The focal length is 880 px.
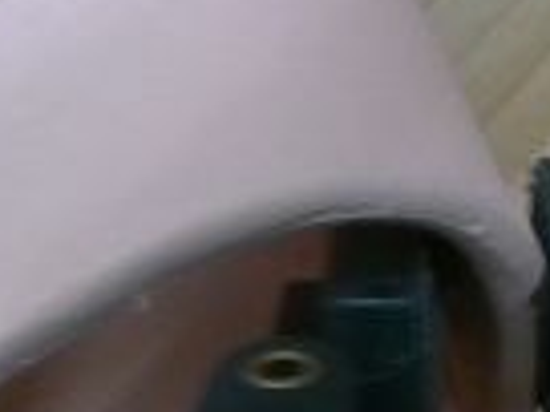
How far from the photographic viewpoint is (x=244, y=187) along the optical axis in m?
0.09

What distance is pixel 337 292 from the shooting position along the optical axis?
0.267 feet

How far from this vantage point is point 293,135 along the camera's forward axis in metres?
0.09

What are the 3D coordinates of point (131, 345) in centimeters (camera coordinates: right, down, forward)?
(-2.1, 2.2, 13.9)

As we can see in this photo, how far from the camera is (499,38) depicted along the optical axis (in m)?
0.16

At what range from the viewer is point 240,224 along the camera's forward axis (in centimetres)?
9.0

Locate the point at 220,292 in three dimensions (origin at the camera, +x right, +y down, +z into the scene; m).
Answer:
(-0.008, 0.014, 0.140)

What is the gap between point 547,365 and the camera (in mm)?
93

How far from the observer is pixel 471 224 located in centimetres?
8.9

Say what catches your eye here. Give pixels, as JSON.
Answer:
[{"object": "strap", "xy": [66, 123]}]

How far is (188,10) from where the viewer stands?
0.347 ft
